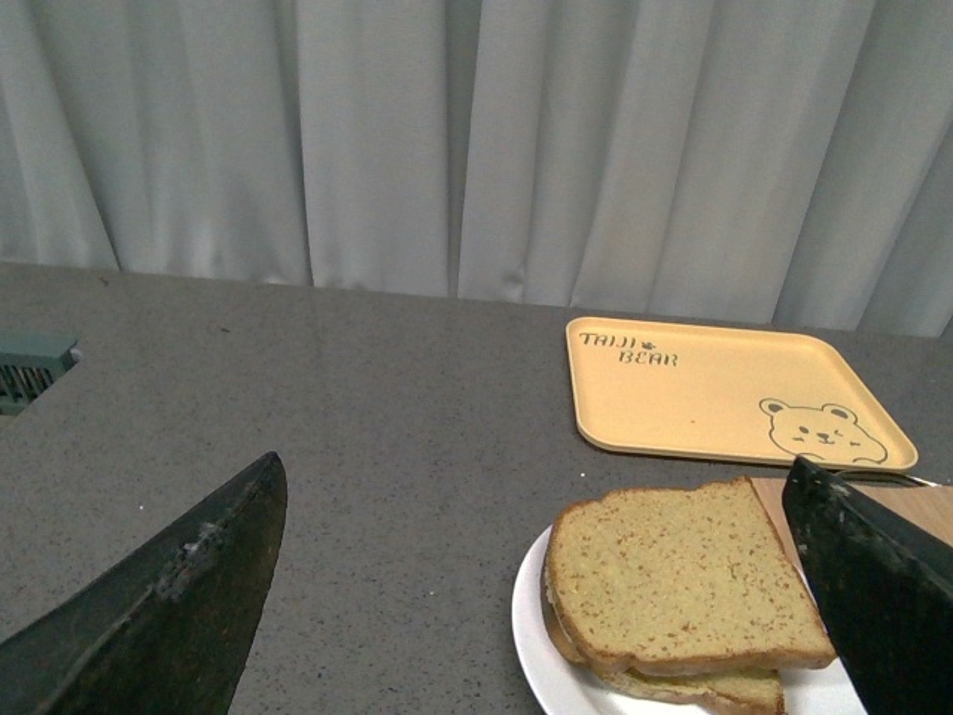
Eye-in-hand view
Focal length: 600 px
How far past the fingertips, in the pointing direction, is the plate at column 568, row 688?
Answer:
11.0 cm or so.
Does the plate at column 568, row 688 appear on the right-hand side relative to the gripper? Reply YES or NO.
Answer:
YES
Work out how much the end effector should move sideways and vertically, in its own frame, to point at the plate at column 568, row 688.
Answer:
You'd move 4.0 cm right and 24.4 cm down.
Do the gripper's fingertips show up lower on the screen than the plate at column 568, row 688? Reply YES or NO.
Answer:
NO.
